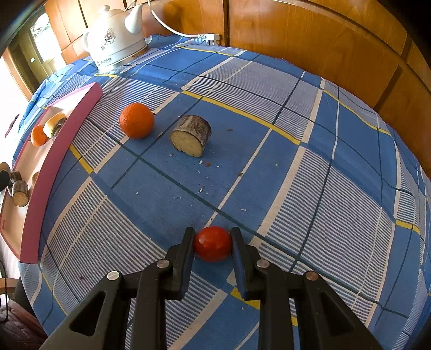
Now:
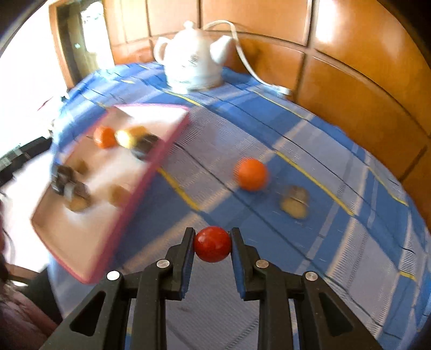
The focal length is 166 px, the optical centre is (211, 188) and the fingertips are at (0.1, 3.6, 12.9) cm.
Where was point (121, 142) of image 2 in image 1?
[47, 134]
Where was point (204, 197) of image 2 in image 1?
[100, 159]
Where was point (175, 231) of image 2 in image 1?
[75, 199]
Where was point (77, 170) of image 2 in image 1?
[23, 172]
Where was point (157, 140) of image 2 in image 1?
[65, 121]
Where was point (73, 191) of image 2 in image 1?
[14, 189]
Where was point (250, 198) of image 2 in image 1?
[142, 146]
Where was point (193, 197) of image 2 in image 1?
[91, 162]
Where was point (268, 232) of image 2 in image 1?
[157, 179]
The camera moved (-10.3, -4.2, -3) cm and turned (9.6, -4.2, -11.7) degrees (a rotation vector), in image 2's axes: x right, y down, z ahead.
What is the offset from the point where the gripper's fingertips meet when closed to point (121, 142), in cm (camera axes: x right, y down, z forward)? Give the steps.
In image 1: (47, 134)
Lens distortion: too large to triangulate
Depth by eye ≈ 22.9 cm
Right of the camera ≈ -14.3 cm
Down from the camera ≈ -7.3 cm
Offset = (right, down, depth) - fingertips = (-14.3, -7.3, 22.9) - (0.1, 3.6, 12.9) = (-14.4, -10.9, 10.0) cm
Is that point where the fingertips would close? no
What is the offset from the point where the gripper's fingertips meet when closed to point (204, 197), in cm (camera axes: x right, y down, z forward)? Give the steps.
In image 1: (100, 159)
Lens distortion: too large to triangulate
Depth by eye ≈ 20.2 cm
Right of the camera = (x - centre x) * depth / focal length = (204 - 211) * 20.2 / 166 = -0.9 cm
Down from the camera = (y - centre y) * depth / focal length = (197 - 188) * 20.2 / 166 = 1.1 cm
Offset = (right, down, depth) - fingertips = (-0.9, 1.1, 20.2) - (0.1, 3.6, 12.9) = (-1.0, -2.5, 7.3) cm
Is that point where the fingertips would close? no
